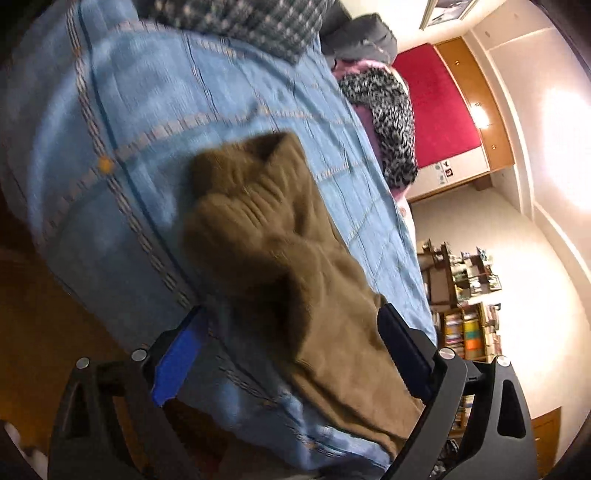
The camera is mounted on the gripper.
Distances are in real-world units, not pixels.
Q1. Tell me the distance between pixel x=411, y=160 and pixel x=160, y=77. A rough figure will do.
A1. ~124 cm.

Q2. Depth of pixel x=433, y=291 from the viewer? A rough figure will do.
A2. ~304 cm.

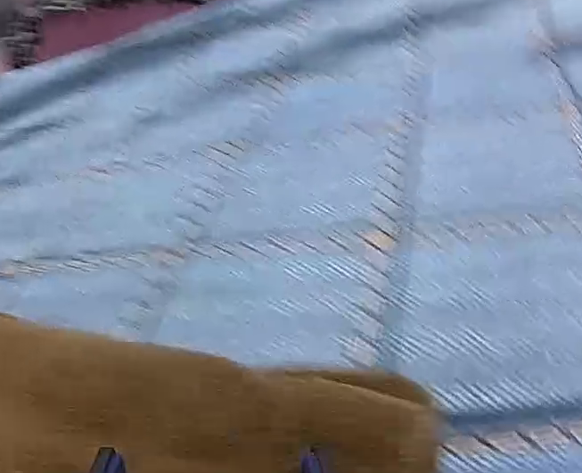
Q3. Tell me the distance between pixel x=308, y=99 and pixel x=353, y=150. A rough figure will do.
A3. ~11 cm.

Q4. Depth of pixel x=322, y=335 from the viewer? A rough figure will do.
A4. ~26 cm.

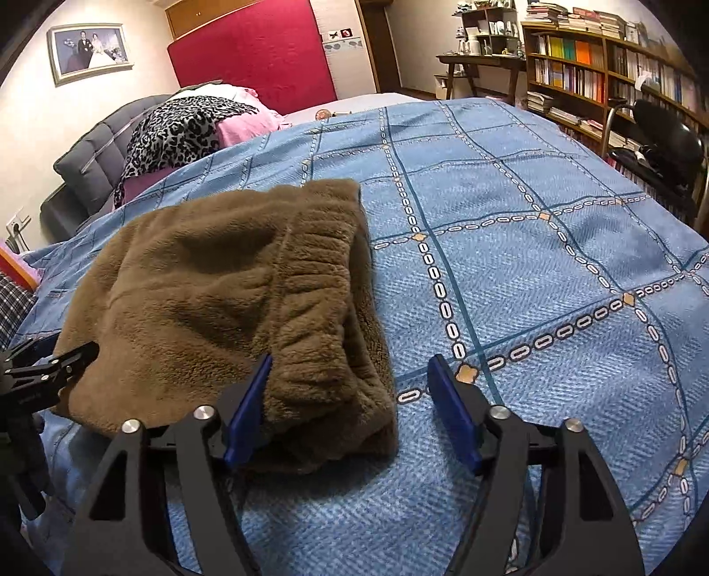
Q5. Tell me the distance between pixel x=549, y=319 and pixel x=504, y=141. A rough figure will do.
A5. ~33 cm.

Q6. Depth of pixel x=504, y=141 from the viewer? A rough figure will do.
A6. ~32 cm.

